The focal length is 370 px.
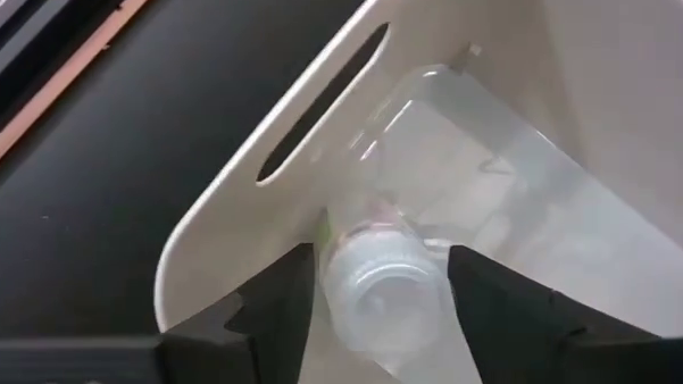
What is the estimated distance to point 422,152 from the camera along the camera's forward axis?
6.14 inches

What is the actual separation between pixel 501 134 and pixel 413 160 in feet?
0.127

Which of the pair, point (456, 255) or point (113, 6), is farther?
point (113, 6)

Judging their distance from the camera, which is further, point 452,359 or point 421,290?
point 452,359

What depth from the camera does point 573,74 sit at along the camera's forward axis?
116mm

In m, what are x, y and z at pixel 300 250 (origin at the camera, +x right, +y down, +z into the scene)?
(-0.011, 0.016, 0.100)

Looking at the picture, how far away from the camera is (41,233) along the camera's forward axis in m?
0.170

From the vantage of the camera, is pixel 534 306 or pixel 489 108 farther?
pixel 489 108

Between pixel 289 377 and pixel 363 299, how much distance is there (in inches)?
1.13

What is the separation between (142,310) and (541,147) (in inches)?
7.39

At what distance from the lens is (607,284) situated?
15.0 centimetres

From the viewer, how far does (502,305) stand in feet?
0.243

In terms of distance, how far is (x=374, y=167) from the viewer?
0.515 ft

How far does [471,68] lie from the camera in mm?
153

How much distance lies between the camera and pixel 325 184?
153 mm

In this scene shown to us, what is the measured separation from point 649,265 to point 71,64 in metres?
0.267

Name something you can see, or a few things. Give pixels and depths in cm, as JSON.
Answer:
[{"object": "white cap", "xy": [380, 297], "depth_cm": 9.9}]

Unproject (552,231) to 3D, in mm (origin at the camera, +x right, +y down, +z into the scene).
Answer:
(89, 17, 152)
